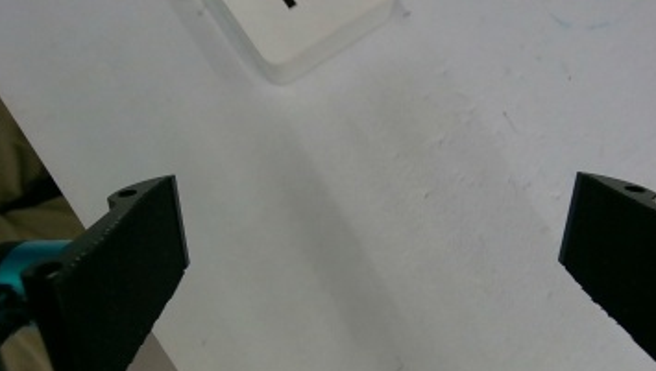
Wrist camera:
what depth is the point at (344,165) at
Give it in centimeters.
Roughly 23.0 cm from the viewpoint.
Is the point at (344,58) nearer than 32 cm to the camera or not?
yes
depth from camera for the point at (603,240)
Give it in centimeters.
Looks like 8.4 cm.
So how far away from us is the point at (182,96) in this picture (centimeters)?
Depth: 23.1 cm.
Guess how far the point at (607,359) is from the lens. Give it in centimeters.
Roughly 22.3 cm.
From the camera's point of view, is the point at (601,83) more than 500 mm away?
no
